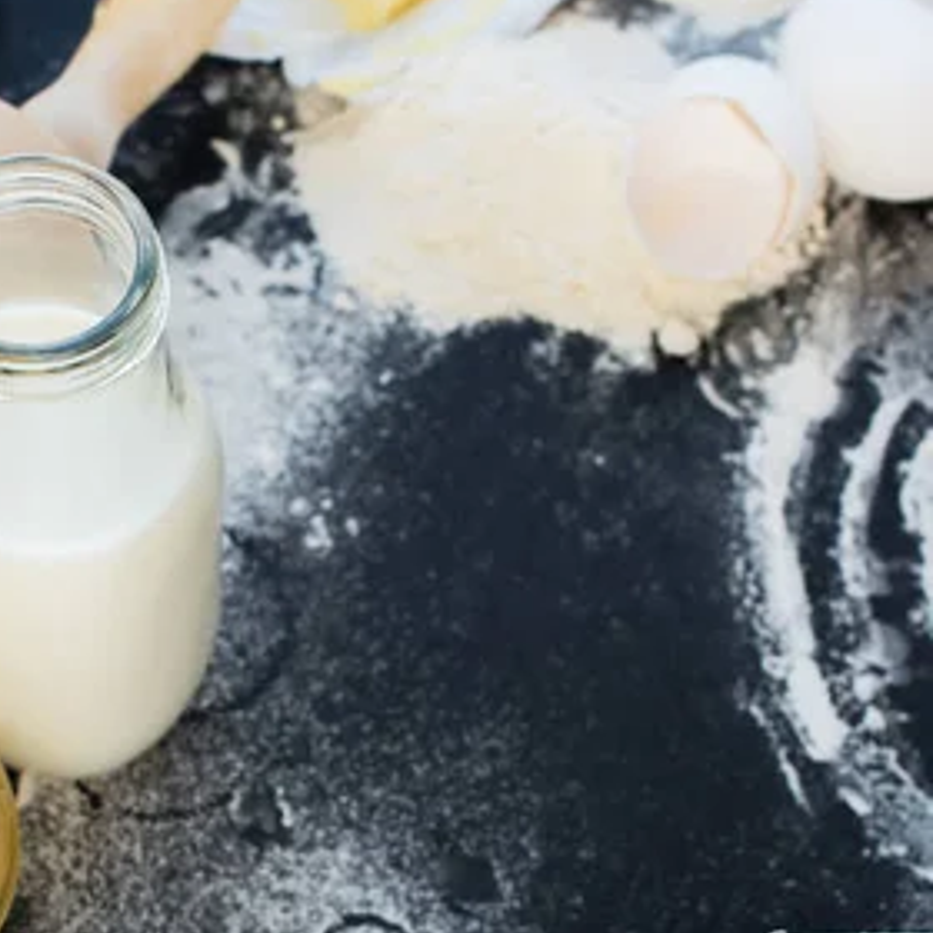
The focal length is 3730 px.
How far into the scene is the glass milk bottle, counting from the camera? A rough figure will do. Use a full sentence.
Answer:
By my estimate, the glass milk bottle is 71 centimeters from the camera.
